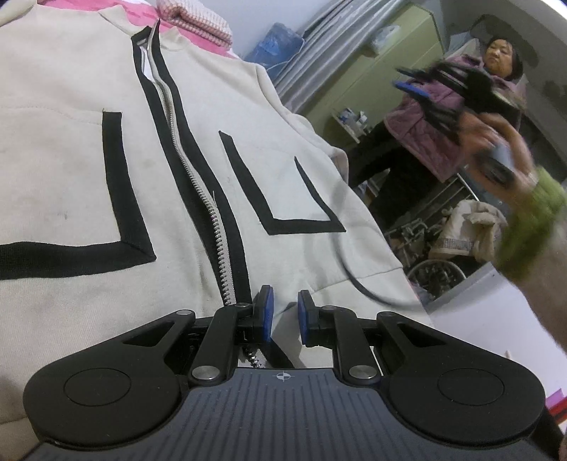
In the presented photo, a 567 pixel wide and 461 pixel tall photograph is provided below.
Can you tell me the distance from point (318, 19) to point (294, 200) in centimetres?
181.6

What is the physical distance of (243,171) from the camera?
222mm

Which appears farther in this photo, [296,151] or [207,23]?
[207,23]

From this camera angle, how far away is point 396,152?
1.010 m

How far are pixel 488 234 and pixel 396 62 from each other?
1430mm

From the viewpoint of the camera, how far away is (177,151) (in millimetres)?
181

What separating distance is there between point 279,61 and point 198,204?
5.522 ft

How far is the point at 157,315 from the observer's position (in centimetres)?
11.4

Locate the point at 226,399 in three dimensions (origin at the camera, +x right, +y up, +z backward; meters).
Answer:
(-0.014, -0.038, -0.052)

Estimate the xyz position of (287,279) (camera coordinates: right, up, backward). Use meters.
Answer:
(0.002, -0.031, -0.182)

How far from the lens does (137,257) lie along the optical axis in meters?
0.121

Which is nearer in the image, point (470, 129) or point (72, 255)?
point (72, 255)

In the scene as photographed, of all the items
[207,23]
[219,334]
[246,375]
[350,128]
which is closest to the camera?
[246,375]

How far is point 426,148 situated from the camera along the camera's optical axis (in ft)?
2.943

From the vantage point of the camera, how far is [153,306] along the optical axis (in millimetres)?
115

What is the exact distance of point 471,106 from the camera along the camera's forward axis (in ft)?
0.817

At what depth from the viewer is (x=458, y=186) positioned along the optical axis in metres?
2.291

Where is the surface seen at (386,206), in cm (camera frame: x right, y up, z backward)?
(42.9, 12.1, -106.6)

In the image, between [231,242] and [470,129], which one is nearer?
[231,242]

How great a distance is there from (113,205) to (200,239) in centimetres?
5.6

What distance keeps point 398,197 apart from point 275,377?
42.87 inches

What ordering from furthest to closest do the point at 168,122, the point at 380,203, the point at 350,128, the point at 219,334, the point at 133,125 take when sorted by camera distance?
1. the point at 350,128
2. the point at 380,203
3. the point at 168,122
4. the point at 133,125
5. the point at 219,334

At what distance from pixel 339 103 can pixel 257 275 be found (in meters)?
1.971
